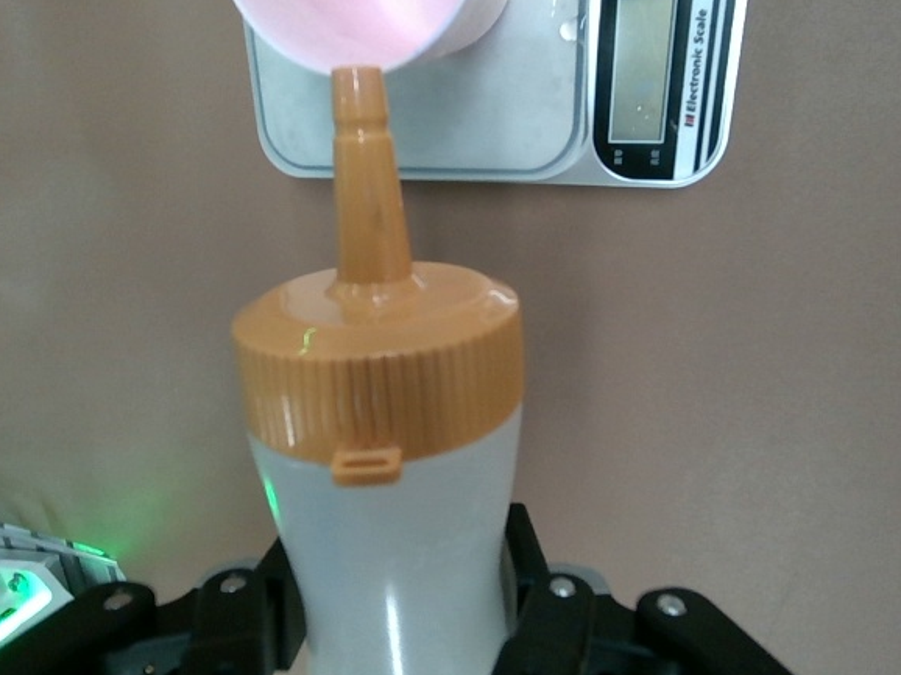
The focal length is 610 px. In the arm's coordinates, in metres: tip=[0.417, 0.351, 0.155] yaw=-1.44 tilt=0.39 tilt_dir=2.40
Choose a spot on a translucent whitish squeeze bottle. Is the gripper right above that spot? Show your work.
Translucent whitish squeeze bottle: at (392, 561)
Spot straight below the gripper: (503, 372)
Offset right in the image ≈ 0.018 m (as if seen from straight overhead; perspective puts the point's pixel left of the landing spot)
Offset up in the image ≈ 0.045 m (as if seen from straight overhead; perspective puts the point's pixel below the landing spot)
Image right, in the arm's axes = (cos(yaw), sin(yaw)) = (cos(-1.44), sin(-1.44)) = (0.130, -0.991)
Image up, in the arm's axes = (-sin(yaw), cos(yaw)) = (0.991, 0.130)
Move = offset right · image right + offset up · image up = 0.018 · (0.130, -0.991) + 0.045 · (0.991, 0.130) = (0.047, -0.012) m
New position = tip + move = (0.417, 0.351) + (0.047, -0.012) = (0.464, 0.339) m
Length of the move = √(0.047² + (-0.012)²) = 0.049 m
Lined up (within 0.02 m)? 0.049 ≥ 0.02, so no
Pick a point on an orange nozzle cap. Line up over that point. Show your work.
Orange nozzle cap: at (373, 359)
Spot straight below the gripper: (503, 372)
Offset right in the image ≈ 0.019 m (as if seen from straight overhead; perspective puts the point's pixel left of the landing spot)
Offset up in the image ≈ 0.081 m
Image right, in the arm's axes = (cos(yaw), sin(yaw)) = (cos(-1.44), sin(-1.44)) = (0.130, -0.991)
Image up, in the arm's axes = (-sin(yaw), cos(yaw)) = (0.991, 0.130)
Move = offset right · image right + offset up · image up = 0.019 · (0.130, -0.991) + 0.081 · (0.991, 0.130) = (0.083, -0.008) m
New position = tip + move = (0.417, 0.351) + (0.083, -0.008) = (0.500, 0.343) m
Length of the move = √(0.083² + (-0.008)²) = 0.083 m
Already lined up (within 0.02 m)? 0.083 ≥ 0.02, so no
